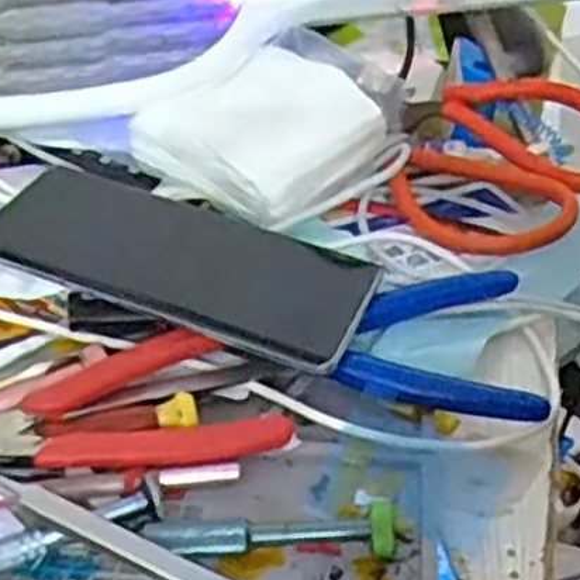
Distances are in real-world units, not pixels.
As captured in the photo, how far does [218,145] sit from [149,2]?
125 millimetres

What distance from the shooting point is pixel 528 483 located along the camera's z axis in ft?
1.142

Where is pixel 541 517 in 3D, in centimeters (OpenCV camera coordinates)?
(8.7, 7.9, 33.6)

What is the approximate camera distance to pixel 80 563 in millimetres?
313

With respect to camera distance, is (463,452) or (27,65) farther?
(27,65)

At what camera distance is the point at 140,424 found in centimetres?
34.4

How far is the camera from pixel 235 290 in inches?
17.49

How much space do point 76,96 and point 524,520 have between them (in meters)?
0.284

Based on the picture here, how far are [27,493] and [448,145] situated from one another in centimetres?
30.5

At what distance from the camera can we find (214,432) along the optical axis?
34.5cm

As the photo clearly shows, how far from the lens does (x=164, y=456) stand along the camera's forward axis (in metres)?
0.337

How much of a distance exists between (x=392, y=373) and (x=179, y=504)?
0.096 metres

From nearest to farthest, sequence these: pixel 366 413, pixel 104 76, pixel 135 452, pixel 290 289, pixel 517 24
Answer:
1. pixel 135 452
2. pixel 366 413
3. pixel 290 289
4. pixel 104 76
5. pixel 517 24

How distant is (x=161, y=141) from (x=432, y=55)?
20.0 cm

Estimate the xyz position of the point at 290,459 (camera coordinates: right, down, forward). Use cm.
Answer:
(0.0, 6.1, 34.8)

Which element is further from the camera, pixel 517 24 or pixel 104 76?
pixel 517 24

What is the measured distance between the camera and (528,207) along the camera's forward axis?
487 millimetres

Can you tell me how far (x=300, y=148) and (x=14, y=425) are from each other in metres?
0.202

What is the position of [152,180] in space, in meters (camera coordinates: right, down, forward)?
(-0.067, -0.053, 0.470)

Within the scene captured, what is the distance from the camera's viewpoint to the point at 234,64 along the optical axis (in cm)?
48.7

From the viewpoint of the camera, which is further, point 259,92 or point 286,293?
point 259,92

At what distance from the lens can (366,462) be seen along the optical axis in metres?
0.346

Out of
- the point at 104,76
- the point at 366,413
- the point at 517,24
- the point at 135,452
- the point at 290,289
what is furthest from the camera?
the point at 517,24
